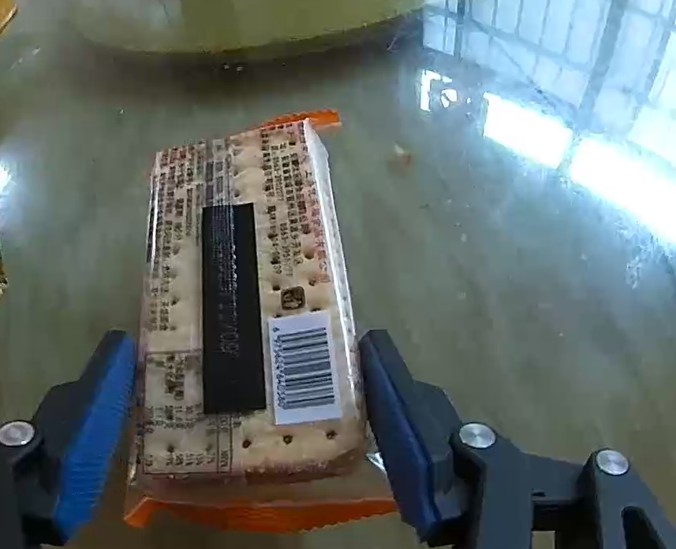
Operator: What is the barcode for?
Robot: Scanning to identify a product
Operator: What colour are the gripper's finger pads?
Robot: Blue
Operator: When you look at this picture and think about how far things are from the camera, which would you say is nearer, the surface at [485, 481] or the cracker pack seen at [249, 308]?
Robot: the surface at [485, 481]
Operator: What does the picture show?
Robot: A gripper's two fingers are on either side of a clear-wrapped pack of crackers lying on a shiny, greenish-grey surface.
